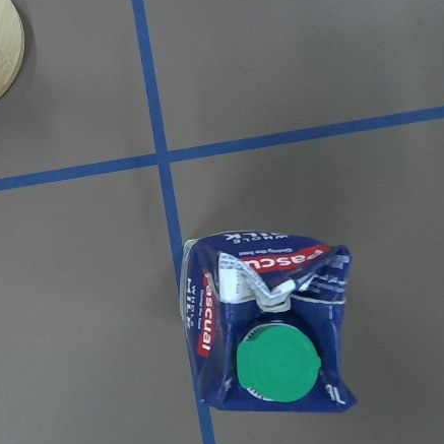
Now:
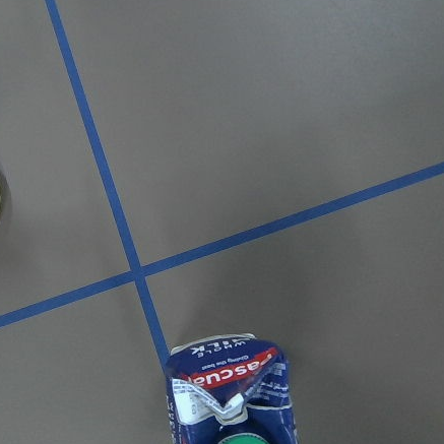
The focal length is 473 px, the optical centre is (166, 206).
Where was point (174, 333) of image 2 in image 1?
[191, 226]
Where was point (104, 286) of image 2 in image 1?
[125, 164]
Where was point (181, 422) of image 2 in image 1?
[221, 299]
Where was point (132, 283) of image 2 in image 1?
[155, 167]
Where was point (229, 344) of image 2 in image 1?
[268, 236]
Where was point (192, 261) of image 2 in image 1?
[224, 154]
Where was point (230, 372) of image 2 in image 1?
[271, 261]
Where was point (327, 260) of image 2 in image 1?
[368, 178]
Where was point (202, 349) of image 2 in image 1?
[238, 236]
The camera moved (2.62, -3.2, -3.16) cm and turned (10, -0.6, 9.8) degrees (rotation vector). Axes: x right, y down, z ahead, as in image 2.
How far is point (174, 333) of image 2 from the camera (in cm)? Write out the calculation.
Same point in image 1: (191, 226)
Lens distortion: small
With the camera's turn undone = (191, 226) rotated by (-10, 0.6, -9.8) degrees = (207, 305)
Disparity in x = 207 - 174 = 33 px
Pixels from centre = 207 - 166 = 41 px
Depth = (focal length * move right - pixels from centre * move ahead) / disparity = (473 * 2.62 - 41 * (-3.16)) / 33 = (1239.26 - (-129.56)) / 33 = 1368.82 / 33 = 41.5 cm
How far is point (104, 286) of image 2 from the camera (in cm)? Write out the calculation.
Same point in image 1: (125, 164)
Lens distortion: small
With the camera's turn undone = (125, 164) rotated by (-10, 0.6, -9.8) degrees = (130, 254)
Disparity in y = 254 - 286 = -32 px
Pixels from centre = 254 - 206 = 48 px
Depth = (focal length * move down - pixels from centre * move ahead) / disparity = (473 * (-3.2) - 48 * (-3.16)) / (-32) = (-1513.6 - (-151.68)) / (-32) = -1361.92 / (-32) = 42.6 cm
